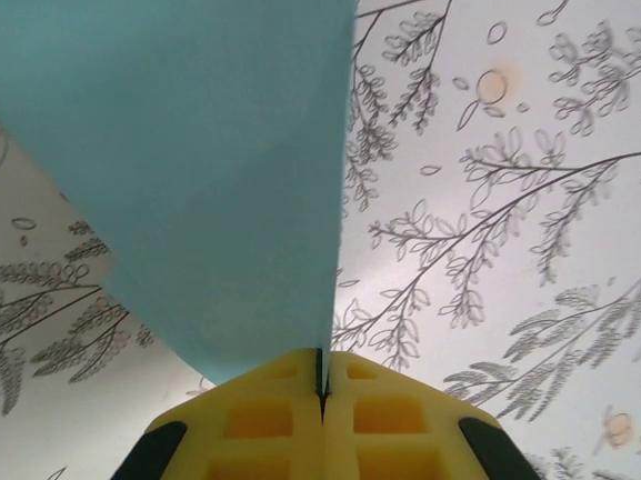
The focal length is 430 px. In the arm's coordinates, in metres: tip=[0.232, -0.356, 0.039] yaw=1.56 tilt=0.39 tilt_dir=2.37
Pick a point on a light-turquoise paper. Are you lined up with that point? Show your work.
Light-turquoise paper: pixel (170, 79)
Going straight down, the gripper lands at: (297, 327)
Error right in the image ≈ -0.028 m
Error up in the image ≈ 0.064 m
Image right, in the arm's axes = (cos(yaw), sin(yaw)) = (cos(1.56), sin(1.56)) = (0.011, 1.000)
Image up, in the arm's axes = (-sin(yaw), cos(yaw)) = (-1.000, 0.011)
Move = error right × image right + error up × image up = -0.028 × (0.011, 1.000) + 0.064 × (-1.000, 0.011) = (-0.064, -0.027) m
New position = tip + move = (0.232, -0.356) + (-0.064, -0.027) = (0.168, -0.383) m
Length of the move = √((-0.064)² + (-0.027)²) = 0.069 m
Lined up (within 0.02 m)? 0.069 ≥ 0.02, so no
